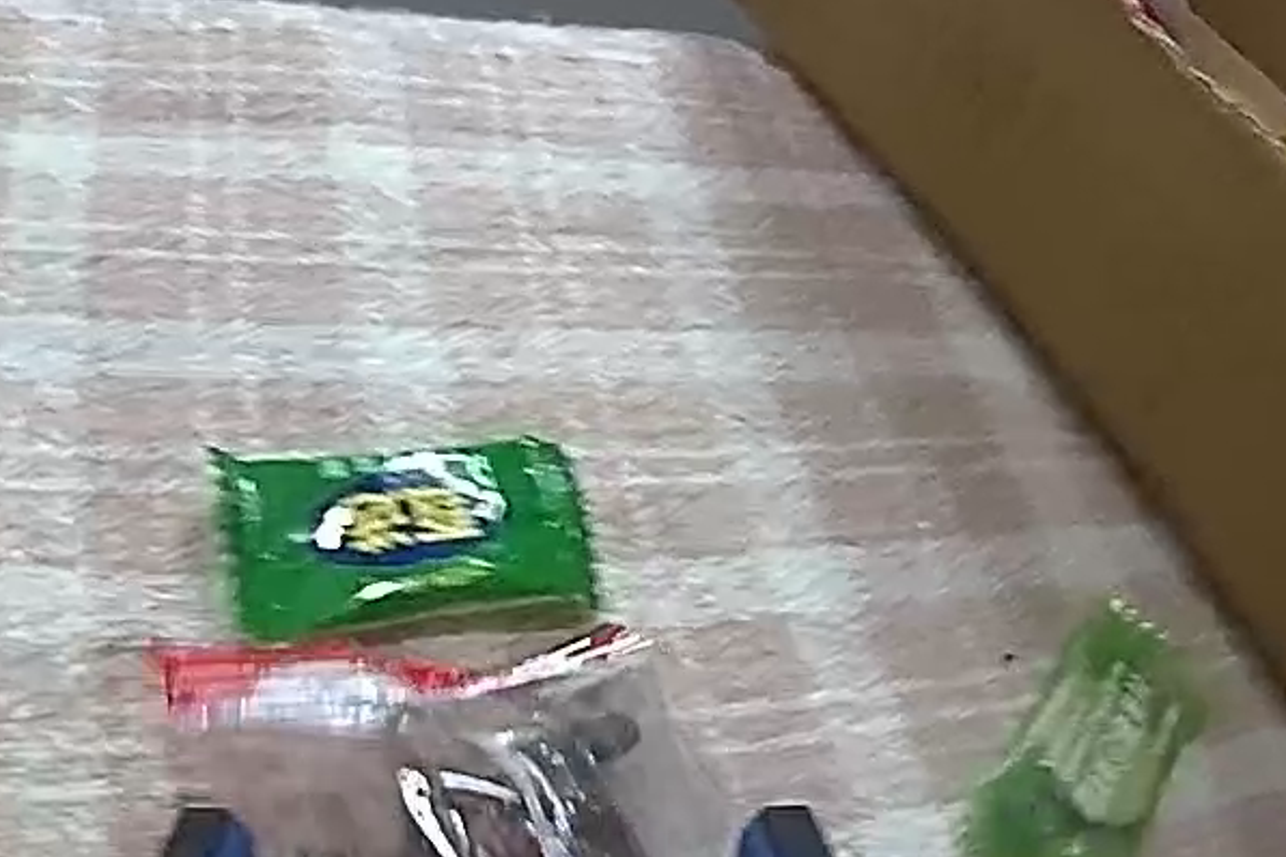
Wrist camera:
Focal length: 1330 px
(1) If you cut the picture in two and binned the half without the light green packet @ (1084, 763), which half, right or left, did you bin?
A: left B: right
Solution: A
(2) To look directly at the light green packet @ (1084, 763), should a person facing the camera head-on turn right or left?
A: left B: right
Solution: A
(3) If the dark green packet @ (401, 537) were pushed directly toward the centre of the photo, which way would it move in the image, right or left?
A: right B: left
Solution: A
